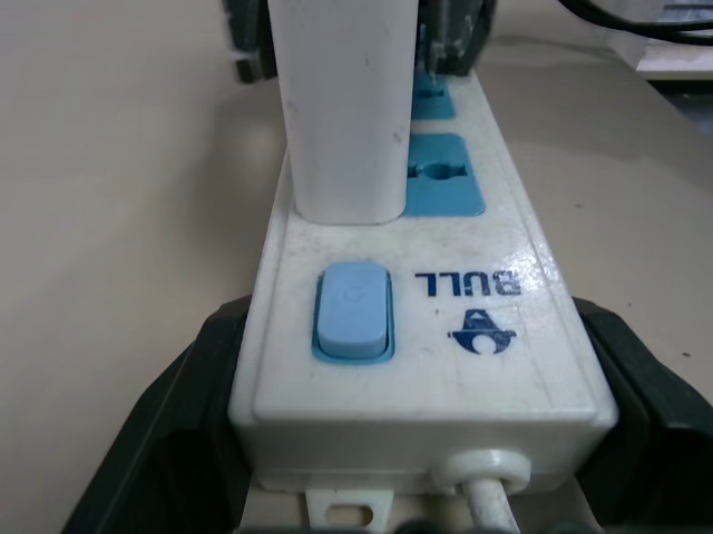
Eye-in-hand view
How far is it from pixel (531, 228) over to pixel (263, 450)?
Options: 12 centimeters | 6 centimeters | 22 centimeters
6 centimeters
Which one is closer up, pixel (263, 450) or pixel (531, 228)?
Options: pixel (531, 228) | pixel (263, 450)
pixel (263, 450)
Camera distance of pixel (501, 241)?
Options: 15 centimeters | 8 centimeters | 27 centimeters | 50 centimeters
8 centimeters
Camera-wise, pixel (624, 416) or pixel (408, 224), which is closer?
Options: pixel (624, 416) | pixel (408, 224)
pixel (624, 416)
